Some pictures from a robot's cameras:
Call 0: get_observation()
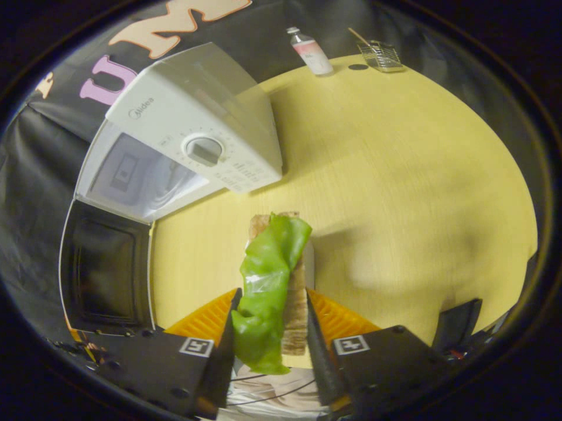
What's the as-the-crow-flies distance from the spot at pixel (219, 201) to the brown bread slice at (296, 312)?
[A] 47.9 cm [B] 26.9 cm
[B] 26.9 cm
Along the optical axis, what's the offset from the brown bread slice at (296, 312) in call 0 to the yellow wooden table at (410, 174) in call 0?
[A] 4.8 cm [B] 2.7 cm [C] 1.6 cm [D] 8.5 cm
[D] 8.5 cm
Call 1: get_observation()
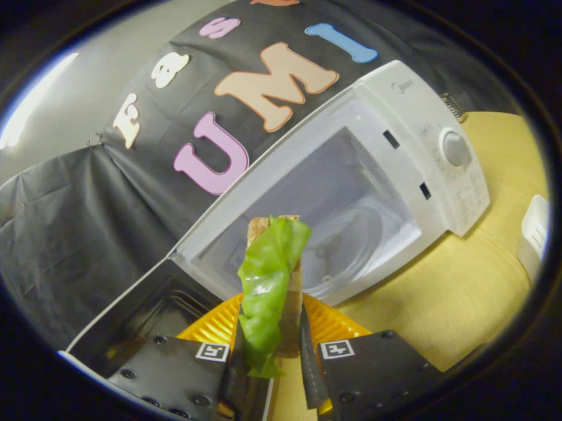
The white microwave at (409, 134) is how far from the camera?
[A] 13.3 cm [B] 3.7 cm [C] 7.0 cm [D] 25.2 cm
[A] 13.3 cm
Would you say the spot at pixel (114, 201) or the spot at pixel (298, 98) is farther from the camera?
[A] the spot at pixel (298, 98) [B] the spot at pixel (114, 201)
[B] the spot at pixel (114, 201)
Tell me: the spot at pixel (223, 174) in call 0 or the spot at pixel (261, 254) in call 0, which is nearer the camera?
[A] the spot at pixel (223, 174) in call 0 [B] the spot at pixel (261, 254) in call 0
[B] the spot at pixel (261, 254) in call 0
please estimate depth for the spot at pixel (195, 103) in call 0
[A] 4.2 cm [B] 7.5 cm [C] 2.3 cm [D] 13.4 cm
[D] 13.4 cm
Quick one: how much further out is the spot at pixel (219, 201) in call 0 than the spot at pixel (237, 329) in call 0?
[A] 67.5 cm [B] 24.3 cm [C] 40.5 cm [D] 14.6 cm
[B] 24.3 cm
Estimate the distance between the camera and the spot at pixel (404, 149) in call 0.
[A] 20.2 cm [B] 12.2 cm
[A] 20.2 cm
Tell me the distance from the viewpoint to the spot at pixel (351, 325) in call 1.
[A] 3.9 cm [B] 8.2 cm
[B] 8.2 cm
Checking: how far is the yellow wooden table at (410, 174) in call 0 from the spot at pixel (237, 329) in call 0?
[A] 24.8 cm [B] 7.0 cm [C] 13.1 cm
[A] 24.8 cm
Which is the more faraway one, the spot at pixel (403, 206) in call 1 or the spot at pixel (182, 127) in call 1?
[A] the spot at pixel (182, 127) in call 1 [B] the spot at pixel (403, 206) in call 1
[A] the spot at pixel (182, 127) in call 1
